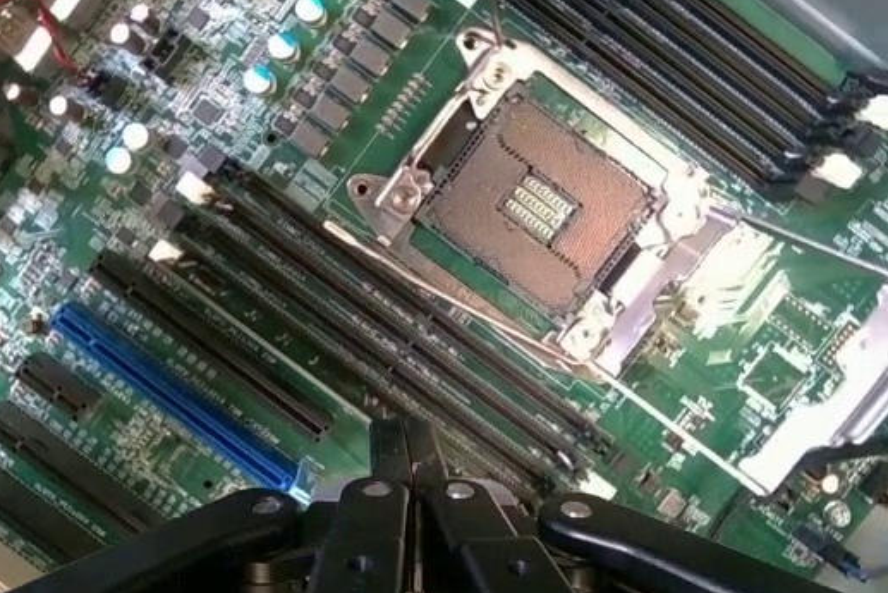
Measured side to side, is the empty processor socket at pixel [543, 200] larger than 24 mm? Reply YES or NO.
YES
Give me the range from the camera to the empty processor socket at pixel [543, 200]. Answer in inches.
approximately 8.3 in
